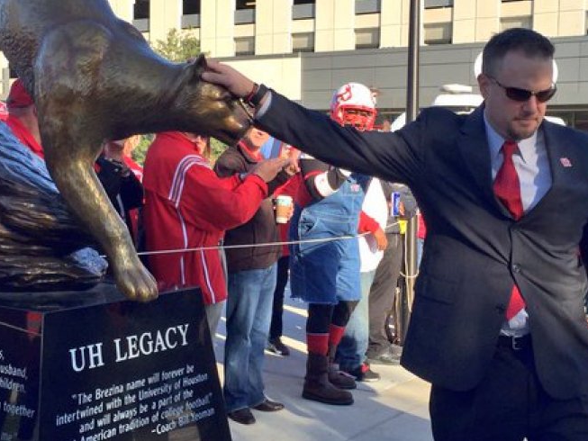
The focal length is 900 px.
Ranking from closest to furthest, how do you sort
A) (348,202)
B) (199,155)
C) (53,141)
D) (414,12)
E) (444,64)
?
(53,141) → (199,155) → (348,202) → (414,12) → (444,64)

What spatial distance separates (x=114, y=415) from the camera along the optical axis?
114 inches

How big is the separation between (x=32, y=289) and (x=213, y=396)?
0.75m

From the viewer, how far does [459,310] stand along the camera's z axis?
2.86 m

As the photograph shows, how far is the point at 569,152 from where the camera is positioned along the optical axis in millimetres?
2935

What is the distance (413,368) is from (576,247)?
2.19ft

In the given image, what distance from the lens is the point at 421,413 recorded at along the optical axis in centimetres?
573

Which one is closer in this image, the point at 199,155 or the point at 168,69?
the point at 168,69

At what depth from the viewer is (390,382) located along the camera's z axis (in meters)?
6.43

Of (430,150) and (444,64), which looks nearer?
(430,150)

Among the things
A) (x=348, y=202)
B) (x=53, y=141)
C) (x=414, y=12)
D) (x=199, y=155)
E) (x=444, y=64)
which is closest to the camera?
(x=53, y=141)

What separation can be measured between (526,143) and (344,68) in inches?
1041

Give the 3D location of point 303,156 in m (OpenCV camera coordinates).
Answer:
(0.06, -0.40, 5.61)

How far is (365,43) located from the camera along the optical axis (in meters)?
30.1

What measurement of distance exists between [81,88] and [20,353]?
2.67ft

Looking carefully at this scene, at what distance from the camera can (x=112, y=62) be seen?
2.63m

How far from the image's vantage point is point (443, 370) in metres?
2.85

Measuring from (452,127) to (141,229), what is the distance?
7.01 feet

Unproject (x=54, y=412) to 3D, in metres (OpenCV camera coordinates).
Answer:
(-0.71, 0.57, 2.69)

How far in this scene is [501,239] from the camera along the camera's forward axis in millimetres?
2862

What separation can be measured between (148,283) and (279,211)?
8.98 feet

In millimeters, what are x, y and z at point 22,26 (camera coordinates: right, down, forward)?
(-816, -585, 2727)

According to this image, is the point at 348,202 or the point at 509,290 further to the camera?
the point at 348,202
